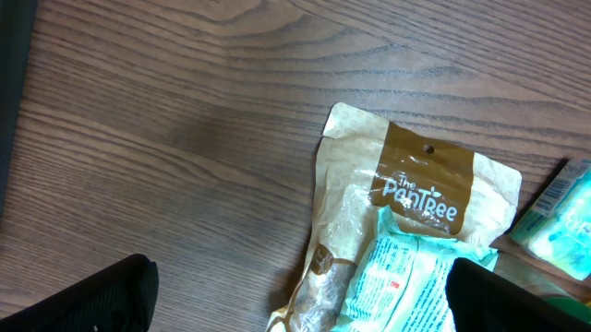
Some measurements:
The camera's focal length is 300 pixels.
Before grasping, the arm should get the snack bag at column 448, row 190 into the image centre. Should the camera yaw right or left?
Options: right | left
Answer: right
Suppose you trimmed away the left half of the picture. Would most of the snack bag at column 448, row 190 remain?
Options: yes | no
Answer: yes
